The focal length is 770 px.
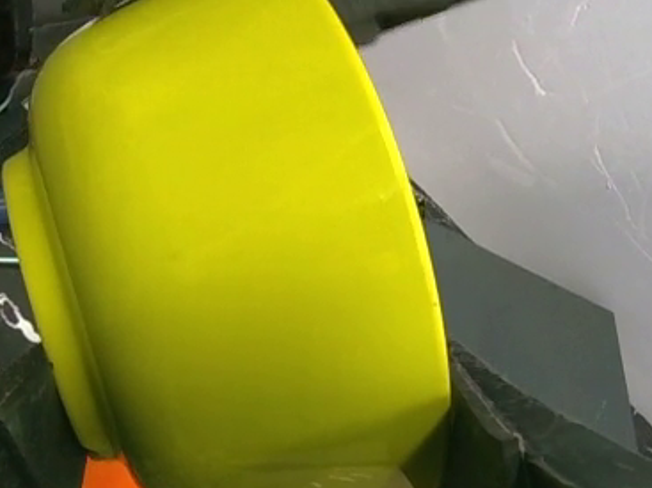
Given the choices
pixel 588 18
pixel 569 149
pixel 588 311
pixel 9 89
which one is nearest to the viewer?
pixel 9 89

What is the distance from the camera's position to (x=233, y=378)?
4.14 inches

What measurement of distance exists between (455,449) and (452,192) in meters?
0.710

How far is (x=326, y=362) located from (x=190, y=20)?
0.053 m

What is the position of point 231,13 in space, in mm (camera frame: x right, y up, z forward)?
(-14, 33, 110)

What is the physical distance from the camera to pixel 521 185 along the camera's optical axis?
2.539ft

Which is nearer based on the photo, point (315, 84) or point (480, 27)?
point (315, 84)

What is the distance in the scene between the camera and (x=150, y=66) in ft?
0.354

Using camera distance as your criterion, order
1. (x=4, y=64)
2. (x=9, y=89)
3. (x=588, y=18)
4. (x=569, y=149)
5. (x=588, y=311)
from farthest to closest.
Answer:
(x=588, y=311) > (x=569, y=149) > (x=588, y=18) > (x=9, y=89) > (x=4, y=64)

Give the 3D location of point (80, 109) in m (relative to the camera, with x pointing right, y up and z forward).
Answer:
(-0.035, 0.019, 0.107)

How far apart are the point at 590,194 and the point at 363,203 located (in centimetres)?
69.8

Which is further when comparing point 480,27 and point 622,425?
point 622,425

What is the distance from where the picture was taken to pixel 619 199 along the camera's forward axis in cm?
74.5

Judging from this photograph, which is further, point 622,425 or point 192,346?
point 622,425

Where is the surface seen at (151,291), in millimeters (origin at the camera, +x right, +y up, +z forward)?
(-23, -6, 102)

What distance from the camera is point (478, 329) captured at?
669mm

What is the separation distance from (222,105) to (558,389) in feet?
2.174

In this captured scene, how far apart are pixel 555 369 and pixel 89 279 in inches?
26.31

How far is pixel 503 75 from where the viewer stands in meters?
0.701

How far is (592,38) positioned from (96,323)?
63.0cm

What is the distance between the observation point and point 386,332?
0.342 feet

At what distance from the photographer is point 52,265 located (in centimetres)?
11.2

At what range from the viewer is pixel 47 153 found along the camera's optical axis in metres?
0.110
